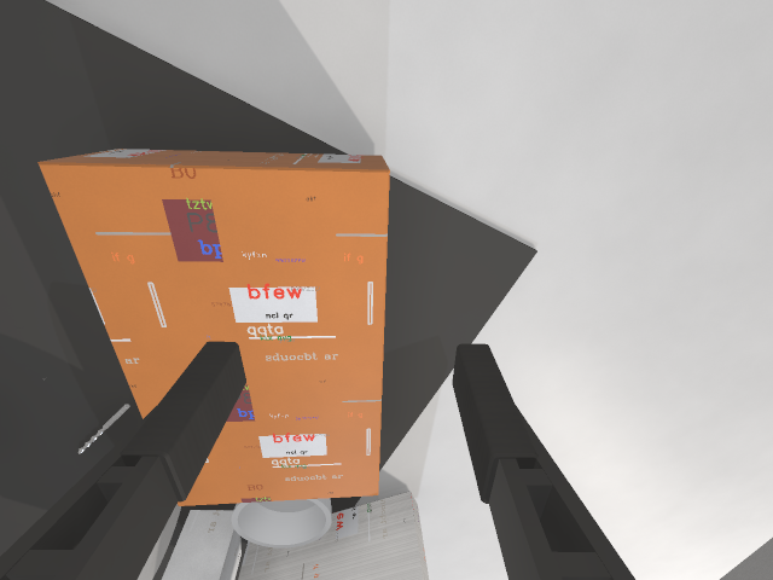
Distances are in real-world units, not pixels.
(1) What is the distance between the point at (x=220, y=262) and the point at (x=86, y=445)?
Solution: ~21 centimetres
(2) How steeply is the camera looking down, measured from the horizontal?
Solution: ~62 deg
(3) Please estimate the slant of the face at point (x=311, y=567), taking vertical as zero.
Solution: ~0 deg
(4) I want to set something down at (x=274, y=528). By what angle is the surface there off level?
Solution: ~79 deg
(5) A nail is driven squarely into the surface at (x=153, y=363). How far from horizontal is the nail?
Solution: ~90 deg
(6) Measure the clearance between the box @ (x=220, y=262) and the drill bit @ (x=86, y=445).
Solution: ~4 centimetres
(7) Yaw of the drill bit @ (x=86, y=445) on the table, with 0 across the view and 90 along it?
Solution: ~42 deg
